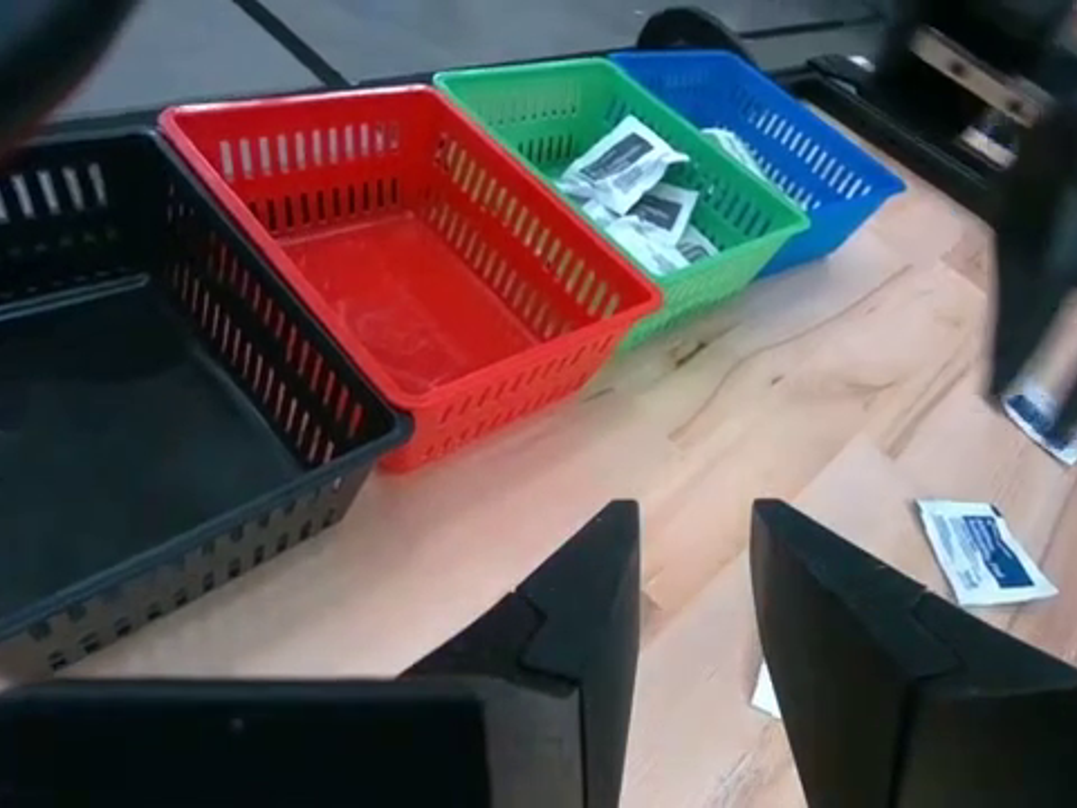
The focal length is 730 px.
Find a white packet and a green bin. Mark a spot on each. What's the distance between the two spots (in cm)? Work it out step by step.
White packet: at (990, 568), depth ≈ 30.9 cm
Green bin: at (546, 104), depth ≈ 37.3 cm
Difference in the image plane ≈ 29.9 cm
Depth difference = 37.3 - 30.9 = 6.4 cm
Total distance = √(difference in the image plane² + depth difference²) = √(29.9² + 6.4²) = 30.6 cm
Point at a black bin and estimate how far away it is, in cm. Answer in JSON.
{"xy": [151, 425], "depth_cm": 22.8}
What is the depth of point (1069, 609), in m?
0.310
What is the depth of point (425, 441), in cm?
22.8
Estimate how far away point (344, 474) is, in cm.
18.2
